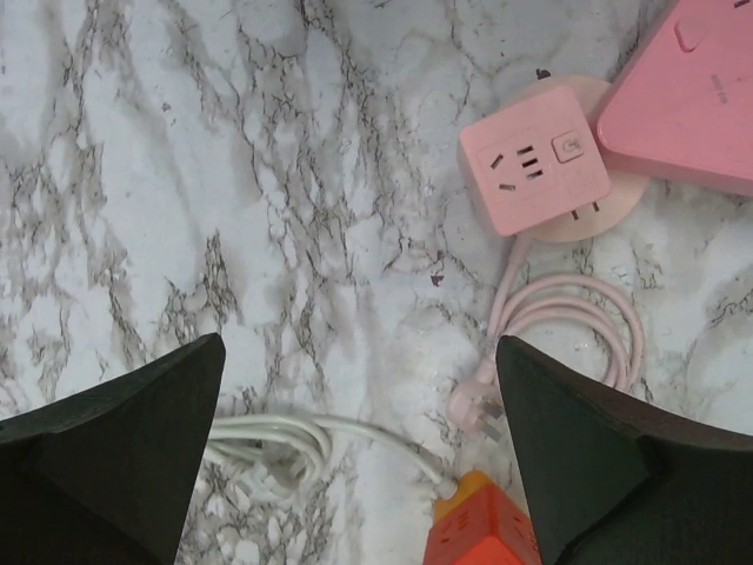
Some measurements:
How distant is the orange power strip at 482,524 from the gripper fingertips?
a: 17 cm
b: 31 cm

a

Give me the side offset to the pink cube socket at 535,174, measured from the fingertips.
a: 8 cm left
b: 8 cm right

b

Teleop check — nudging the hand 4 cm forward, would it still be short of the pink cube socket at 535,174?
a: Yes
b: No

a

